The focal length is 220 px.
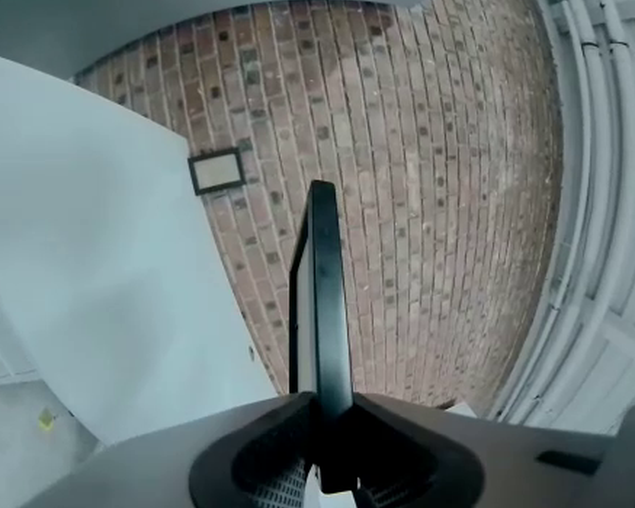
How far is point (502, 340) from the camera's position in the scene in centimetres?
114.3

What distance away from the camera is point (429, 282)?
0.88 meters

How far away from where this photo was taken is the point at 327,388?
0.09 m

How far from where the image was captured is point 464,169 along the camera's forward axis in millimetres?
753

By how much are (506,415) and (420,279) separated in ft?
6.64

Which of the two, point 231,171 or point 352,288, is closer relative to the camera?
point 231,171

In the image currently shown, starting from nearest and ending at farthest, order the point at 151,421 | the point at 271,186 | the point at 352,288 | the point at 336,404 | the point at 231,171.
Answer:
the point at 336,404, the point at 151,421, the point at 231,171, the point at 271,186, the point at 352,288

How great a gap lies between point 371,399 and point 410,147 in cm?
81.3

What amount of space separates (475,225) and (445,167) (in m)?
0.30

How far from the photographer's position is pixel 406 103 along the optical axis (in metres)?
0.66

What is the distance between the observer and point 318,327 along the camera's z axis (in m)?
0.10

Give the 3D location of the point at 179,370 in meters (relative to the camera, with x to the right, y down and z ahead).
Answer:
(-0.240, 0.192, 0.310)

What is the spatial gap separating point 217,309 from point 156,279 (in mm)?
253

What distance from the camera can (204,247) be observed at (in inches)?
23.12

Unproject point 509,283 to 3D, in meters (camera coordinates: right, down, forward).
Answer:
(1.076, 0.134, 0.986)

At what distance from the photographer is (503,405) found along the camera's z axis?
1.43 metres

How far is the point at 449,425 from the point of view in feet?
0.18

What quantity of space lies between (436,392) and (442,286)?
846 mm

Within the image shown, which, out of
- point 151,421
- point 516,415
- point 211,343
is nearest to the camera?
point 151,421

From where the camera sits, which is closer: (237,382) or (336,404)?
(336,404)

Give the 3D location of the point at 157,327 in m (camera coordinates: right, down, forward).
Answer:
(-0.258, 0.109, 0.298)

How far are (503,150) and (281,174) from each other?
93.8cm

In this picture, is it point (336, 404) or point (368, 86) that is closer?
point (336, 404)
